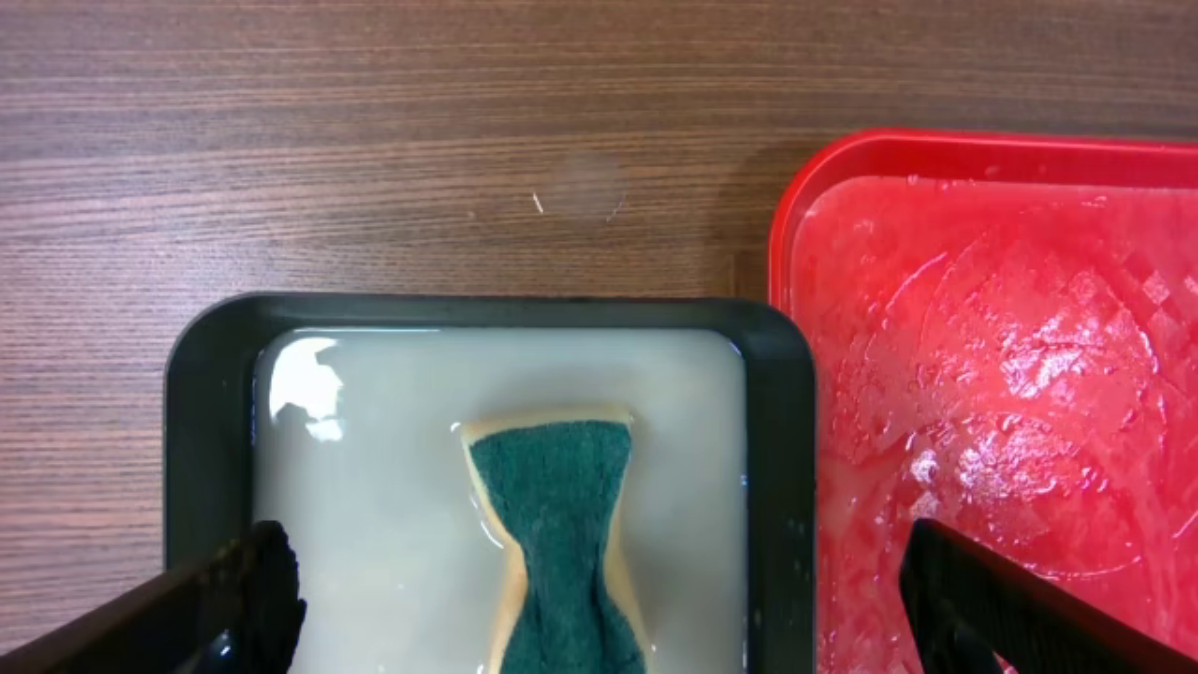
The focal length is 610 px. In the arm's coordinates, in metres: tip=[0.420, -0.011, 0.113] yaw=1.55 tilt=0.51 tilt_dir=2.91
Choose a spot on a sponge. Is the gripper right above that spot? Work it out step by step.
Sponge: at (547, 457)
Spot straight below the gripper: (561, 461)
Gap right in the picture ≈ -0.004 m
Gap up in the picture ≈ 0.001 m
Picture right, in the arm's axes = (cos(yaw), sin(yaw)) = (cos(1.55), sin(1.55)) = (0.021, 1.000)
Picture up, in the arm's axes = (-sin(yaw), cos(yaw)) = (-1.000, 0.021)
Move = gap right * picture right + gap up * picture up = -0.004 * (0.021, 1.000) + 0.001 * (-1.000, 0.021) = (-0.001, -0.004) m
Goal = tip + move = (0.420, -0.011) + (-0.001, -0.004) = (0.419, -0.015) m
Length of the move = sqrt((-0.001)^2 + (-0.004)^2) = 0.004 m
Lined up (within 0.02 m)? 0.004 < 0.02, so yes
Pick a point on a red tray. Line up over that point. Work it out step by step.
Red tray: at (983, 255)
Spot straight below the gripper: (561, 461)
Gap right in the picture ≈ 0.166 m
Gap up in the picture ≈ 0.074 m
Picture right, in the arm's axes = (cos(yaw), sin(yaw)) = (cos(1.55), sin(1.55)) = (0.021, 1.000)
Picture up, in the arm's axes = (-sin(yaw), cos(yaw)) = (-1.000, 0.021)
Move = gap right * picture right + gap up * picture up = 0.166 * (0.021, 1.000) + 0.074 * (-1.000, 0.021) = (-0.071, 0.168) m
Goal = tip + move = (0.420, -0.011) + (-0.071, 0.168) = (0.349, 0.157) m
Length of the move = sqrt((-0.071)^2 + 0.168^2) = 0.182 m
Lined up already (within 0.02 m)? 0.182 >= 0.02, so no
